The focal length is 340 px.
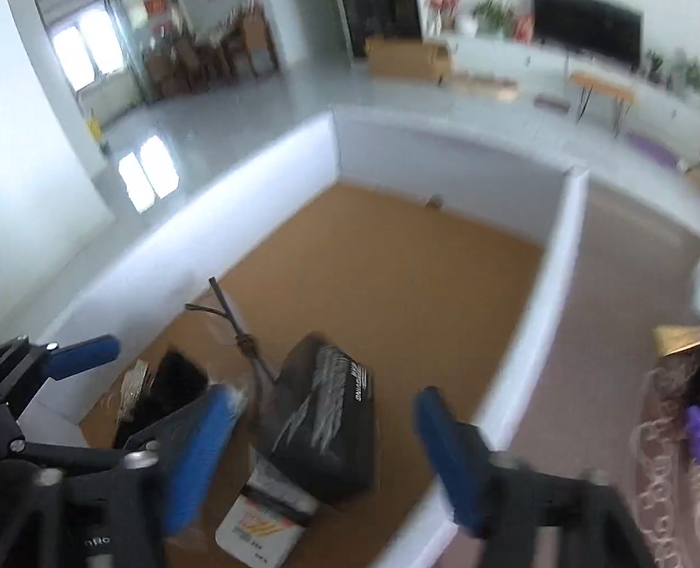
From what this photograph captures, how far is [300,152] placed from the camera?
1.329ft

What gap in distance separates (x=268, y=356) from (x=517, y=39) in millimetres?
2905

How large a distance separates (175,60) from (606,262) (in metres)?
4.542

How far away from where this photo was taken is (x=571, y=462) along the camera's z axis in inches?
7.49

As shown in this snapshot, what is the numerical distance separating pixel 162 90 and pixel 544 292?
4.615 meters

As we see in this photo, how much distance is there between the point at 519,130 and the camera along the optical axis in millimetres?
1675

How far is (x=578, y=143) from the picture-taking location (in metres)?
1.551

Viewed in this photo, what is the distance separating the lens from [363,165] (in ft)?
1.476

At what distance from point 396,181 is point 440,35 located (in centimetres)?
275.9

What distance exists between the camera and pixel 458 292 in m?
0.307

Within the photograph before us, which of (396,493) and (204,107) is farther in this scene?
(204,107)

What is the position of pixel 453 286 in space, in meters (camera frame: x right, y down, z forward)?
(0.097, 0.002, 0.312)

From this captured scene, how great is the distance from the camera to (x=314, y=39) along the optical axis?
3306mm

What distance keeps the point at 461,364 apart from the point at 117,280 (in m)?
0.313

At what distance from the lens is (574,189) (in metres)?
0.244

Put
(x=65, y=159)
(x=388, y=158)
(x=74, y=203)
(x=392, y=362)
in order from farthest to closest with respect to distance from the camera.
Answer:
(x=74, y=203), (x=65, y=159), (x=388, y=158), (x=392, y=362)

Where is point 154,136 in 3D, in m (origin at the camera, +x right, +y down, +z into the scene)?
(-1.749, -1.396, 2.568)

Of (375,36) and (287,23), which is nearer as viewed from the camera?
(375,36)

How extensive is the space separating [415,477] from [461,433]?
15.2 centimetres

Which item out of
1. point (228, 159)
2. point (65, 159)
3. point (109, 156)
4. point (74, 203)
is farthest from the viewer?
point (109, 156)

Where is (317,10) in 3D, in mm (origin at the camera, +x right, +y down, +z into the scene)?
(-290, -3204, 3048)

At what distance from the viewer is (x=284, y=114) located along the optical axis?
2.266 metres

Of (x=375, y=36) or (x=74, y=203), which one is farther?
(x=375, y=36)
